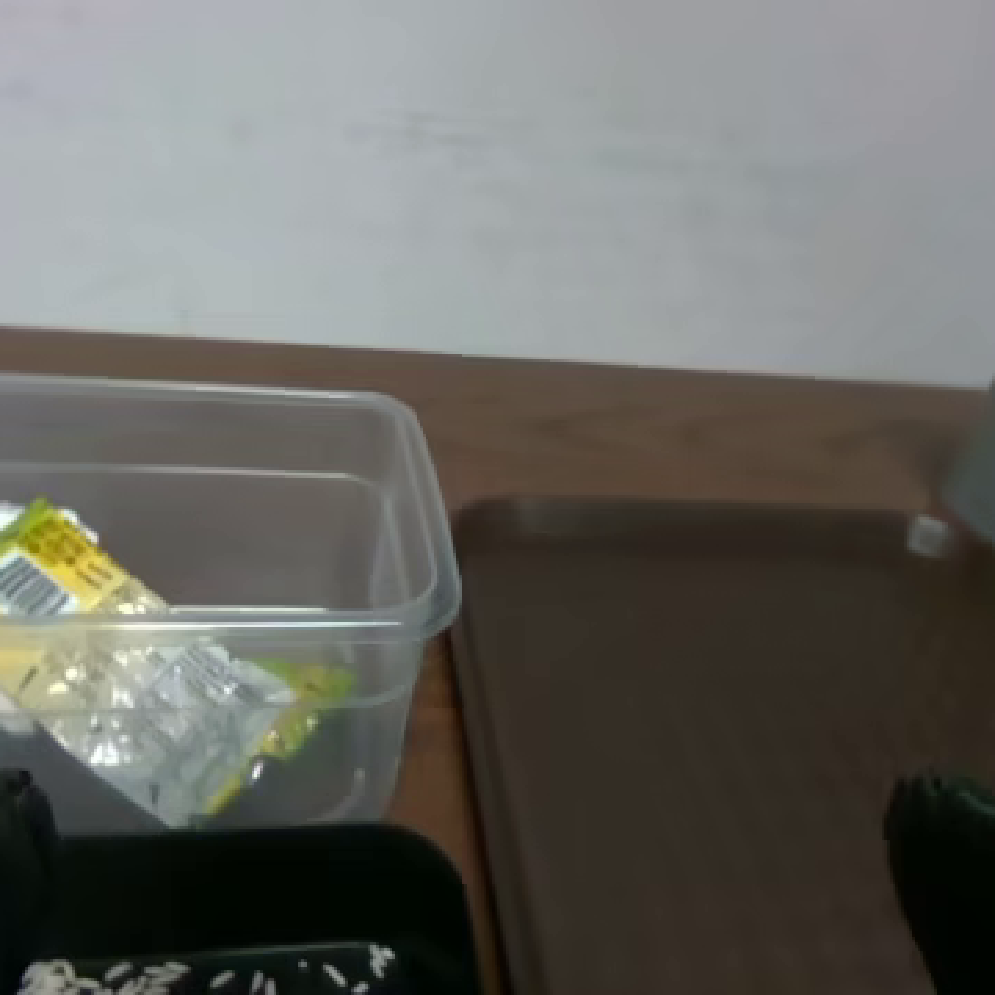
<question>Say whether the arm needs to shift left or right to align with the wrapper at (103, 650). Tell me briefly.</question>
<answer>Left for the wrapper at (103, 650).</answer>
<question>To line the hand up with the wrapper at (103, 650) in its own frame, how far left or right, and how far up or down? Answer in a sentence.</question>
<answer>It's 90 mm to the left and 60 mm down in the gripper's frame.</answer>
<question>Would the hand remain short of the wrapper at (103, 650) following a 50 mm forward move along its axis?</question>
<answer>Yes</answer>
